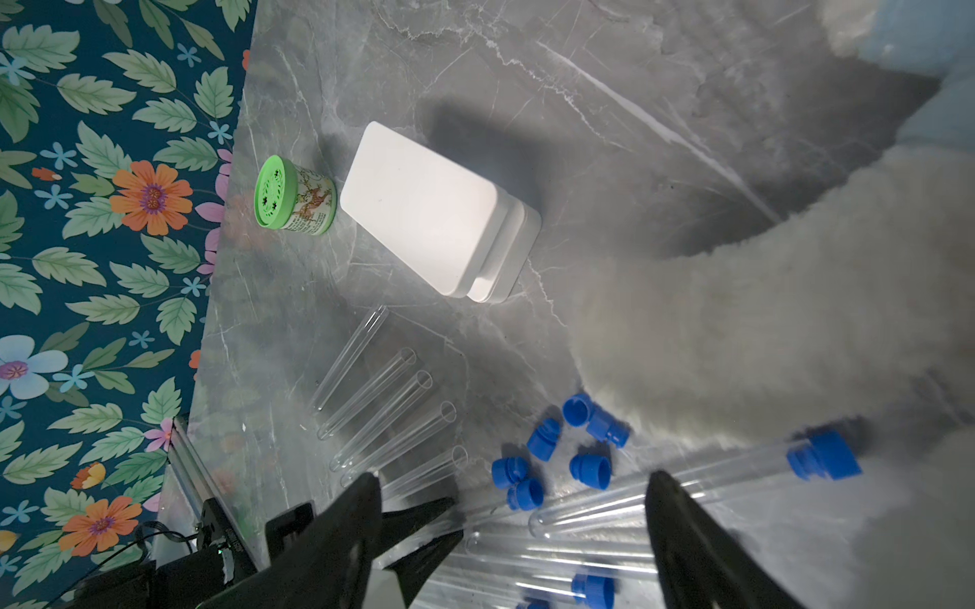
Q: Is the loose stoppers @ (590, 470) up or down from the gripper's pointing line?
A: down
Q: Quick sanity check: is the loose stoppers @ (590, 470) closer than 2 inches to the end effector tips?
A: nope
